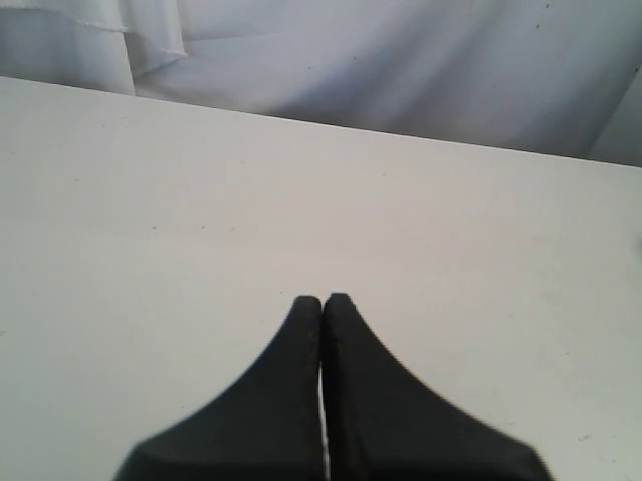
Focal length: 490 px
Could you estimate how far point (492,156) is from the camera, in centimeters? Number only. 65.5
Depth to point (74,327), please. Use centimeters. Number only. 34.2
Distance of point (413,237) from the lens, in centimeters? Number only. 47.8
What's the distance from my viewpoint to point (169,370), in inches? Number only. 12.7
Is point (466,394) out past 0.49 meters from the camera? no
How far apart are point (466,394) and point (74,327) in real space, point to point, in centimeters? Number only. 27.0
